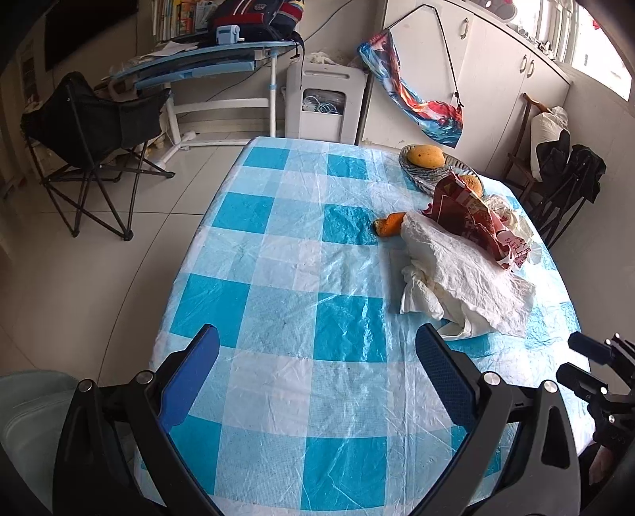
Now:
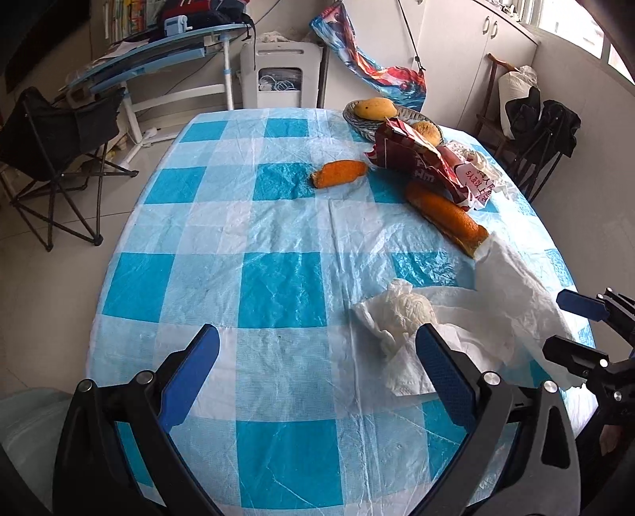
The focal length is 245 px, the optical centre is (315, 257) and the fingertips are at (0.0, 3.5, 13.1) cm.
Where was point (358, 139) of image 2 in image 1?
[411, 187]
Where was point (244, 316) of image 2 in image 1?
[319, 349]
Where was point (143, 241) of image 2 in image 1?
[214, 265]
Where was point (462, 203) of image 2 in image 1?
[503, 261]
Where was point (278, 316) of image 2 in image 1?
[348, 351]
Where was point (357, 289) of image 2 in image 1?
[411, 333]
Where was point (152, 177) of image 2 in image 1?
[217, 198]
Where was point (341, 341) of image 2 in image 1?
[396, 374]
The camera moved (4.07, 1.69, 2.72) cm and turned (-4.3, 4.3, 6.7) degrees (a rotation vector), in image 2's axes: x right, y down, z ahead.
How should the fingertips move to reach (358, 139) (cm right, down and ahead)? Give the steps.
Same point in image 1: (411, 187)
Lens distortion: too large to triangulate
Depth by eye ≈ 27.9 cm
Right of the camera ≈ 5.4 cm
Down from the camera ≈ -14.8 cm
From the fingertips = (right, down, depth) - fingertips = (5.4, -14.8, 27.9) - (0.0, 3.5, 13.1) = (5.4, -18.3, 14.8) cm
Would the fingertips close on that exact spot? no
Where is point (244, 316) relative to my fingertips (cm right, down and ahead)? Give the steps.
Same point in image 1: (319, 349)
Lens distortion: small
Without the rotation = (319, 349) rotated by (4.3, -4.3, -6.7) degrees = (310, 329)
Shift in x = 310 - 244 = 66 px
Pixels from centre = 310 - 315 = -5 px
Depth = (focal length · move right - pixels from centre · move ahead) / shift = (245 · 4.07 - (-5) · 2.72) / 66 = (997.15 - (-13.6)) / 66 = 1010.75 / 66 = 15.3 cm
Right of the camera ≈ -4.7 cm
Down from the camera ≈ 3.8 cm
From the fingertips = (right, down, depth) - fingertips = (-4.7, 3.8, 15.3) - (0.0, 3.5, 13.1) = (-4.7, 0.3, 2.2) cm
Would the fingertips close on that exact spot? no
